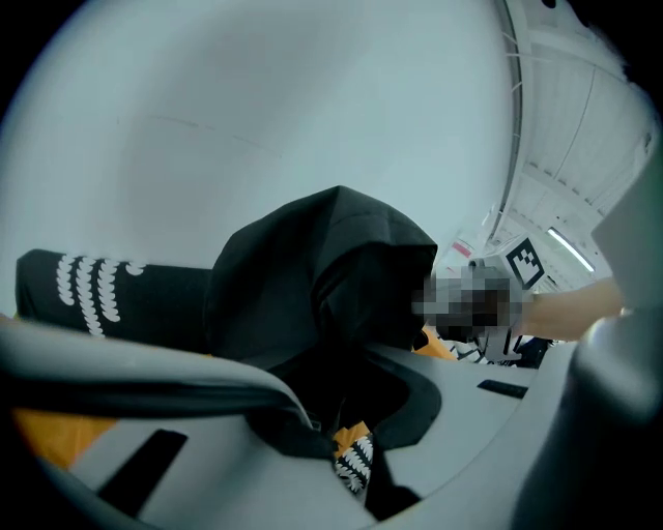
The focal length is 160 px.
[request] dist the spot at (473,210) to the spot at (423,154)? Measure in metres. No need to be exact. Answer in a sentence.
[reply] The spot at (423,154) lies at a distance from the spot at (473,210) of about 1.16 metres.
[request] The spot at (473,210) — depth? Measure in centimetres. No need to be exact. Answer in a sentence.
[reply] Relative to the camera, the spot at (473,210) sits at a depth of 108 centimetres.
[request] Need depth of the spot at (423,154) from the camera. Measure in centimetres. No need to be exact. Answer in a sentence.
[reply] Relative to the camera, the spot at (423,154) sits at a depth of 44 centimetres.
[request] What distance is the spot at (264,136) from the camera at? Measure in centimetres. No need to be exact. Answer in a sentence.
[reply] The spot at (264,136) is at a depth of 22 centimetres.
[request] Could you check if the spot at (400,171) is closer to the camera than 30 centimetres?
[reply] No
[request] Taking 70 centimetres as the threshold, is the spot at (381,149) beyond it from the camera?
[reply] No
